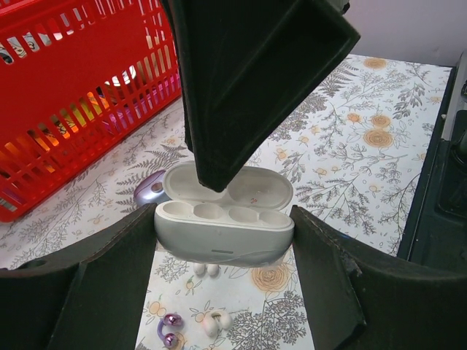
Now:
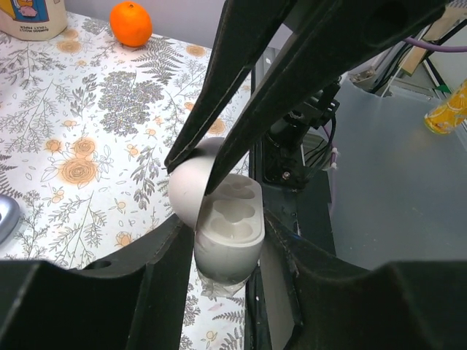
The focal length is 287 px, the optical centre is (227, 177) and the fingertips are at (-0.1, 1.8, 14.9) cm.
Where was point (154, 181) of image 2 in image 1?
[294, 185]
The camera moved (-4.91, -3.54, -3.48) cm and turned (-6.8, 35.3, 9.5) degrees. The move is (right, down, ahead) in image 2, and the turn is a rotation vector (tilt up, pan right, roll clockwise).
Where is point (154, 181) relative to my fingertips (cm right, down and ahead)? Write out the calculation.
Match in image 1: (294, 185)
Lens distortion: small
Corrected for the turn = (294, 185) rotated by (6.8, -35.3, -9.5) degrees = (108, 153)
Parallax in x = 108 - 154 = -46 px
Pixels from centre = 108 - 227 = -119 px
Depth = (focal length * move right - pixels from centre * move ahead) / parallax = (287 * (-4.91) - (-119) * (-3.48)) / (-46) = (-1409.17 - 414.12) / (-46) = -1823.29 / (-46) = 39.6 cm
Right of the camera = (x - centre x) * depth / focal length = (154 - 227) * 39.6 / 287 = -10.1 cm
Down from the camera = (y - centre y) * depth / focal length = (181 - 177) * 39.6 / 287 = 0.6 cm
From the fingertips = (right, down, depth) - fingertips = (-10.1, 0.6, 39.6) - (-0.1, 1.8, 14.9) = (-10.0, -1.2, 24.7) cm
Between the fingers? no
